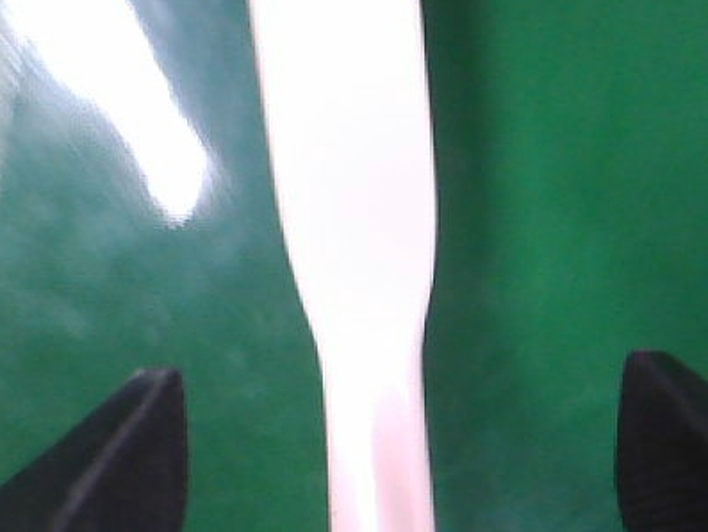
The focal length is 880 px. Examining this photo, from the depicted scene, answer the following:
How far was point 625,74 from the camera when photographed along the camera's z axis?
25.1 cm

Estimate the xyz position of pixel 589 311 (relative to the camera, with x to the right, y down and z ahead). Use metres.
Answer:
(0.070, 0.014, 0.260)

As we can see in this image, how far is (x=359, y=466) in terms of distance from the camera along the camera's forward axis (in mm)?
203

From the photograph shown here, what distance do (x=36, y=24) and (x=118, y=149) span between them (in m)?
0.043

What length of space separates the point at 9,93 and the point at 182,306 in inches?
3.16

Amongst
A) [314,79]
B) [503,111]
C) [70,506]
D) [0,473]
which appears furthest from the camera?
[0,473]

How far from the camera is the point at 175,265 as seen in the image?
26.6 centimetres

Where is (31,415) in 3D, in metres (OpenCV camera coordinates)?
(-0.096, 0.044, 0.274)

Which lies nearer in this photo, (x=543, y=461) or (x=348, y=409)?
(x=348, y=409)

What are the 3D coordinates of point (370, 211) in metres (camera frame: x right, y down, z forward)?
(0.004, -0.013, 0.204)

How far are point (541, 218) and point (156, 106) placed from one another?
0.388 ft

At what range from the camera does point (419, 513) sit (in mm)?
203

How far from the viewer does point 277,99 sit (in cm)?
20.5

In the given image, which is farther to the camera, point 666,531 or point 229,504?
point 229,504

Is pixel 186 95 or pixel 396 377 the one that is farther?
pixel 186 95

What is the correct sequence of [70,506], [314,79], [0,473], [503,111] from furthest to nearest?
[0,473]
[503,111]
[314,79]
[70,506]

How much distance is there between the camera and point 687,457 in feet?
0.312

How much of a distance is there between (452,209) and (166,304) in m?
0.089

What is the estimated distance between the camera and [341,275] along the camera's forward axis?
0.671 ft

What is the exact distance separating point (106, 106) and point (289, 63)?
0.083m

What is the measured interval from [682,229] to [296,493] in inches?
5.46

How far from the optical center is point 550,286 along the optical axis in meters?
0.260

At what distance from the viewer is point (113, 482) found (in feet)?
0.310
